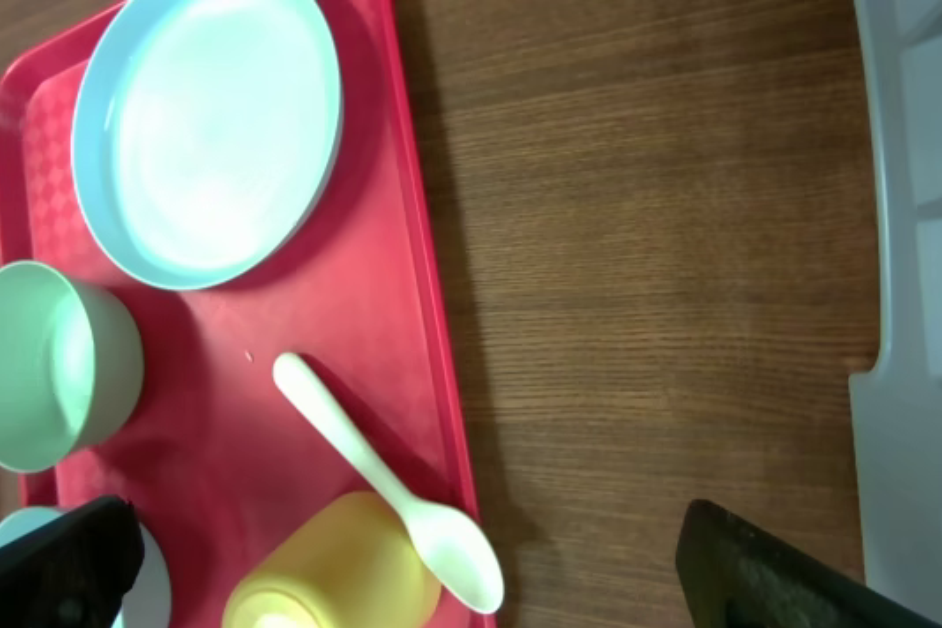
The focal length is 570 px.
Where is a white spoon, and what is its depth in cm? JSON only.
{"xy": [450, 540], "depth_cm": 25.2}
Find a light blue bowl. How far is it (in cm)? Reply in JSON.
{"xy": [207, 126], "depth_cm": 33.1}
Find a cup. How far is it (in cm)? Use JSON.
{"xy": [50, 344], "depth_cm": 36.9}
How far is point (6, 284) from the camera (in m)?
0.33
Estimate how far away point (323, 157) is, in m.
0.29
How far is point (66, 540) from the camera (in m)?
0.07
